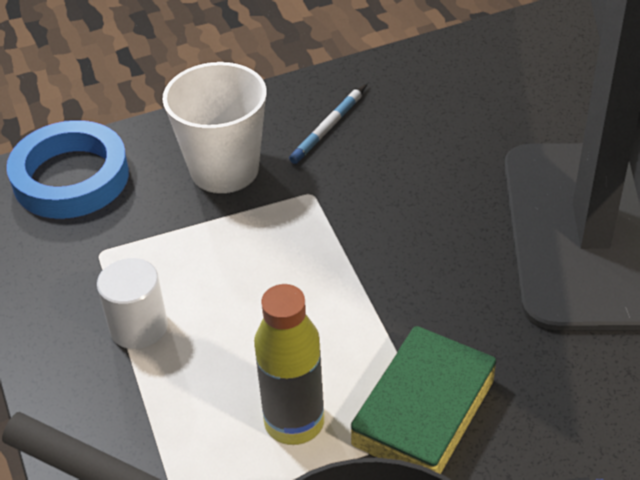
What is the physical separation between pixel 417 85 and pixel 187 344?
0.39 meters

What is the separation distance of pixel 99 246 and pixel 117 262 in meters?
0.10

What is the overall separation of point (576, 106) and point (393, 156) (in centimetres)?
19.3

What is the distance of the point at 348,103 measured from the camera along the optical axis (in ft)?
3.65

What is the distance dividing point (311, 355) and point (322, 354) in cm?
12.4

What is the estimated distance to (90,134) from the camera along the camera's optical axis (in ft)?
3.51

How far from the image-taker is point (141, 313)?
34.98 inches

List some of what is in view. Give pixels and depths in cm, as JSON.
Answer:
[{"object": "bottle", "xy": [289, 367], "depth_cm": 78.0}]

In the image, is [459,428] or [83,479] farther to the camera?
[459,428]

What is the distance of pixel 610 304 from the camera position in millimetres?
920

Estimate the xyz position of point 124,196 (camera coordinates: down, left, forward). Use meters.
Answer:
(-0.040, 0.180, 1.044)

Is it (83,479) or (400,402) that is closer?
(83,479)

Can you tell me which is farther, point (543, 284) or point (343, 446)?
point (543, 284)

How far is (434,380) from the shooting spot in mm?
851

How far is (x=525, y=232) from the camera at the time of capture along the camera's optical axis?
3.213ft

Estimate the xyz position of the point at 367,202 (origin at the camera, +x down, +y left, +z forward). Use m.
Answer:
(-0.034, -0.043, 1.027)

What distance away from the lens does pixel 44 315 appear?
0.95 meters

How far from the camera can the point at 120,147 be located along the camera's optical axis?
1056 mm
